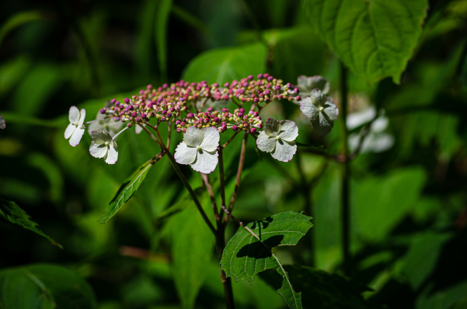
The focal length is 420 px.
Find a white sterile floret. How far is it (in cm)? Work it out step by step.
Position in the image: (319, 111)
Edge pixels: (311, 90), (329, 132)
Apparent size = sqrt((329 - 311)^2 + (132 - 90)^2) = 46 px
True size: about 1.9 cm
Depth = focal length * true size / apparent size = 420 * 1.9 / 46 = 17.3 cm
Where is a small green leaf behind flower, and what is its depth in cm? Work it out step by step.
Position in the image: (127, 190)
Edge pixels: (100, 223), (153, 157)
Apparent size = sqrt((153 - 100)^2 + (223 - 157)^2) = 85 px
True size: about 3.3 cm
Depth = focal length * true size / apparent size = 420 * 3.3 / 85 = 16.3 cm
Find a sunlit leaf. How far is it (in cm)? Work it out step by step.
Position in the image: (226, 64)
Edge pixels: (183, 74), (266, 55)
Apparent size = sqrt((266 - 183)^2 + (74 - 55)^2) = 85 px
True size: about 4.6 cm
Depth = focal length * true size / apparent size = 420 * 4.6 / 85 = 22.7 cm
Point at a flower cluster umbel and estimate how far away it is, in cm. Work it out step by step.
Position in the image: (197, 118)
Edge pixels: (69, 127), (332, 103)
Apparent size = sqrt((332 - 69)^2 + (127 - 103)^2) = 264 px
True size: about 10.6 cm
Depth = focal length * true size / apparent size = 420 * 10.6 / 264 = 16.9 cm
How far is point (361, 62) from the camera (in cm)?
20.6
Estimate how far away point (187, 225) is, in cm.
22.4
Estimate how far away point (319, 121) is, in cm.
17.3
